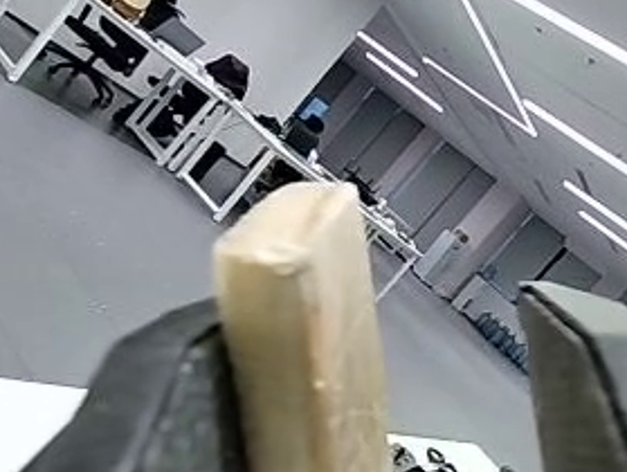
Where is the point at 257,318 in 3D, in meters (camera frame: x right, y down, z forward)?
(-0.006, 0.009, 0.075)

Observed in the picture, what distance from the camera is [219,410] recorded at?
77mm

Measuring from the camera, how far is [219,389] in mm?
77

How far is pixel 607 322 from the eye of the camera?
0.230ft

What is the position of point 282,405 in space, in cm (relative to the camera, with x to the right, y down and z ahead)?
(-0.3, 1.9, 7.7)

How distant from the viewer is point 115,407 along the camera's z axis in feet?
0.222

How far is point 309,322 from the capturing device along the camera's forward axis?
7.5cm

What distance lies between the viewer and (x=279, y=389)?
0.076m

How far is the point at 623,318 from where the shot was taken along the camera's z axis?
0.233ft

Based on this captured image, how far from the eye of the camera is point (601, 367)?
0.208 feet

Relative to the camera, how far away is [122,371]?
7.2 cm
